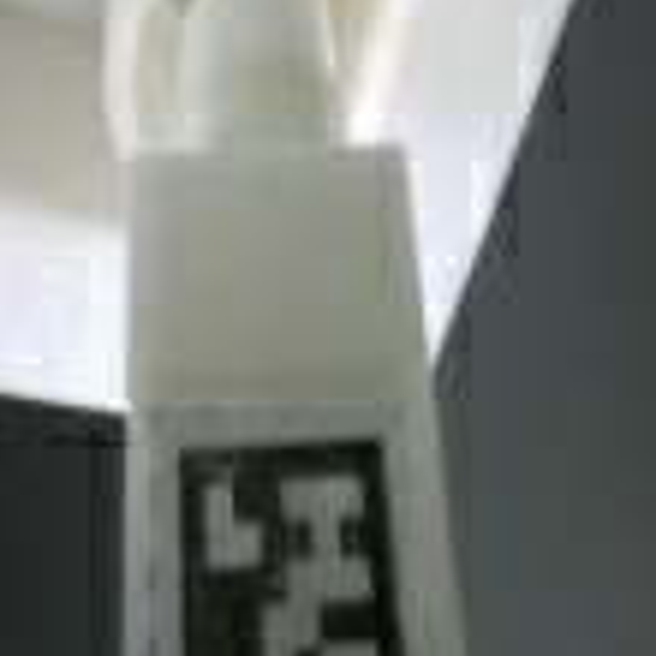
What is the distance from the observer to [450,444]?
230mm

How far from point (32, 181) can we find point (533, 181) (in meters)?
0.101

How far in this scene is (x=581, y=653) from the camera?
282 mm

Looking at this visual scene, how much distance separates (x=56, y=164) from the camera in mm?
145

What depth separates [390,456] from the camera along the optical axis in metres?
0.079

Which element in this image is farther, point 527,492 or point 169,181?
point 527,492

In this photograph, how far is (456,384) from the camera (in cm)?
22.0

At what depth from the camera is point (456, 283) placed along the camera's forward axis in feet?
0.528

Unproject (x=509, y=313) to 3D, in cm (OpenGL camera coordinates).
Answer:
(4.0, 0.2, -21.1)

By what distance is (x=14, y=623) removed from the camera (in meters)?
0.243

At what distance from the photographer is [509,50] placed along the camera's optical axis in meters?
0.140

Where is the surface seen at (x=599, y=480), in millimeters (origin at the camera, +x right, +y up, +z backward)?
(68, -22, -244)

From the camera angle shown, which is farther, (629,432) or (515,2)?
(629,432)

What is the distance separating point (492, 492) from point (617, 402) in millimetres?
32

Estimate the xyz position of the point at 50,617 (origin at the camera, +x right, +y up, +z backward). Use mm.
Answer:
(-74, -43, -244)

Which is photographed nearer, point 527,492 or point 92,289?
point 92,289

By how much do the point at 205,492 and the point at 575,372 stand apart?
0.530 feet

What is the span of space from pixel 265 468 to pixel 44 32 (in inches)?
3.67

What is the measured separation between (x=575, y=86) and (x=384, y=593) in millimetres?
123

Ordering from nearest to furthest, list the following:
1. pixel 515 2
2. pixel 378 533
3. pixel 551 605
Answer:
pixel 378 533
pixel 515 2
pixel 551 605

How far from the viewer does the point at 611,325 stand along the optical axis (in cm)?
21.7

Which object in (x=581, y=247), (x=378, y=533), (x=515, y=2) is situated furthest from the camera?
(x=581, y=247)
